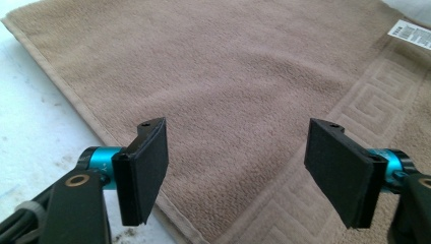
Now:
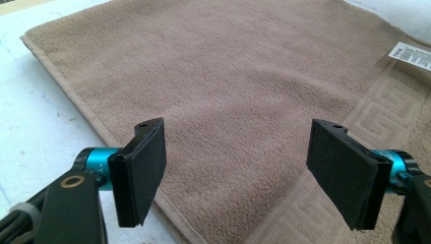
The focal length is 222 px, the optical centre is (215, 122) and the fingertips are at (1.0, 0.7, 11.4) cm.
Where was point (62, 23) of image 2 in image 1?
[45, 5]
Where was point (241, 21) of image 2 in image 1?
[234, 4]
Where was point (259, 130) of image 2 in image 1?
[250, 113]
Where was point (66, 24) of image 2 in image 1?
[49, 6]
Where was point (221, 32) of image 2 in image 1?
[212, 14]
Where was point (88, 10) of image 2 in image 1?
out of view
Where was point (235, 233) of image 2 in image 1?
[223, 216]
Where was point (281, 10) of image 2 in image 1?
out of view
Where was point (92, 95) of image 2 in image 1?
[77, 79]
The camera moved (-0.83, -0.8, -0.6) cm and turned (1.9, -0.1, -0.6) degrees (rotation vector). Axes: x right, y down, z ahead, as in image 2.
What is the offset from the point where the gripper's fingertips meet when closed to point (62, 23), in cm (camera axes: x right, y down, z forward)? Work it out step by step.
Same point in image 1: (45, 5)
Lens distortion: small
Corrected for the turn = (45, 5) rotated by (-1.9, 0.1, 0.6) degrees = (50, 13)
Disparity in x = 50 - 62 = -12 px
Pixels from centre = 50 - 215 = -165 px
Depth = (focal length · move right - pixels from centre · move ahead) / disparity = (222 · (-0.83) - (-165) · (-0.6)) / (-12) = (-184.26 - 99) / (-12) = -283.26 / (-12) = 23.6 cm
Right of the camera ≈ -16.5 cm
Down from the camera ≈ -10.6 cm
From the fingertips = (right, down, depth) - fingertips = (-16.5, -10.6, 23.6) - (1.0, 0.7, 11.4) = (-17.5, -11.3, 12.2) cm
Between the fingers? no
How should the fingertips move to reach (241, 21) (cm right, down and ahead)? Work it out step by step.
Same point in image 1: (234, 4)
Lens distortion: small
Corrected for the turn = (234, 4) rotated by (-1.9, 0.1, 0.6) degrees = (235, 13)
Disparity in y = 13 - 21 = -8 px, too small to triangulate
Depth by eye ≈ 28.6 cm
Right of the camera = (x - centre x) · depth / focal length = (241 - 215) · 28.6 / 222 = 3.3 cm
Down from the camera = (y - centre y) · depth / focal length = (21 - 122) · 28.6 / 222 = -13.0 cm
From the fingertips = (right, down, depth) - fingertips = (3.3, -13.0, 28.6) - (1.0, 0.7, 11.4) = (2.3, -13.7, 17.2) cm
Between the fingers? no
